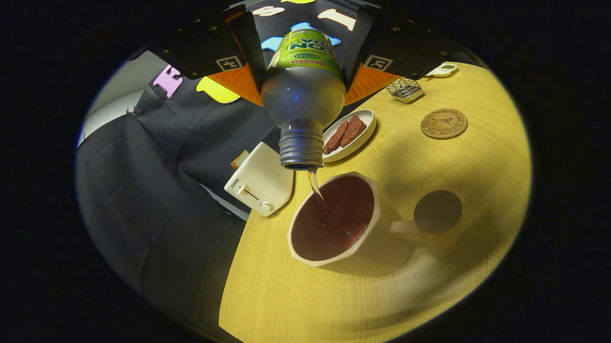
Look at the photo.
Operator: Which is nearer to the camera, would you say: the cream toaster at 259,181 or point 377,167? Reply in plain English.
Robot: I'd say point 377,167.
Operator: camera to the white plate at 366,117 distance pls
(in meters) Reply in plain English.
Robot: Around 0.374 metres.
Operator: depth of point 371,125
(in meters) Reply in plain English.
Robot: Roughly 0.306 metres from the viewpoint.
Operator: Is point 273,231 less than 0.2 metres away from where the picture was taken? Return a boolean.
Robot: false
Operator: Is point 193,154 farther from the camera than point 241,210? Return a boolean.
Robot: false
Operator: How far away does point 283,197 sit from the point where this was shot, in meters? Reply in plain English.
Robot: Roughly 0.392 metres.
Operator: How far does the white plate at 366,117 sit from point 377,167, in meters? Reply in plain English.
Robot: They're about 0.201 metres apart.
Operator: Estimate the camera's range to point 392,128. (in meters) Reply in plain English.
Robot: Maybe 0.293 metres.
